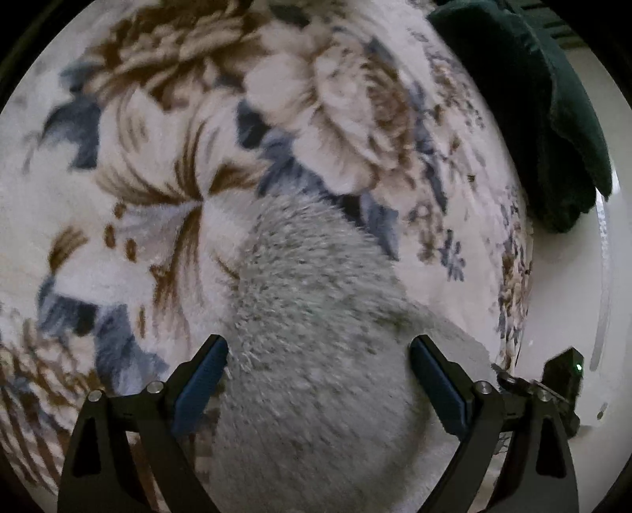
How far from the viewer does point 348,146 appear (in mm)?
164

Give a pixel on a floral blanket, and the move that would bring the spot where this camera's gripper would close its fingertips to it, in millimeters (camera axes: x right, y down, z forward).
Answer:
(158, 158), offset (-87, -94, -29)

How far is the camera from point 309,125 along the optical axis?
14.7cm

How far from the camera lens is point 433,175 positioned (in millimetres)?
221

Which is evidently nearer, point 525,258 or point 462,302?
point 462,302

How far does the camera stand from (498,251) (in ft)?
1.086

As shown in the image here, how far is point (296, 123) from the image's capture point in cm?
14.3

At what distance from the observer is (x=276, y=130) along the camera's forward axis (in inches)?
5.35

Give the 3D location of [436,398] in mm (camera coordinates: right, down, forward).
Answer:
(50, 55, 81)

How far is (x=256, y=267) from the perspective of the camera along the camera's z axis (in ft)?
0.406

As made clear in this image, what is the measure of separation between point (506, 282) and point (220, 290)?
0.471 m

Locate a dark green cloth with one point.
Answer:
(553,118)

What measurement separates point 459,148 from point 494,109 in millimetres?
365

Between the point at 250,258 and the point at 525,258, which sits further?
the point at 525,258

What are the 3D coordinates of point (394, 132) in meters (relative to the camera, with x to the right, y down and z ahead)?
(0.071, -0.124, 0.192)

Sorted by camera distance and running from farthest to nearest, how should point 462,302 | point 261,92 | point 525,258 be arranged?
point 525,258 > point 462,302 > point 261,92

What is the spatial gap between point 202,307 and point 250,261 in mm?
37

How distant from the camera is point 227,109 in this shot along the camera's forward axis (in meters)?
0.119

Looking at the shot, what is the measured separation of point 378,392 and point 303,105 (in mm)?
184
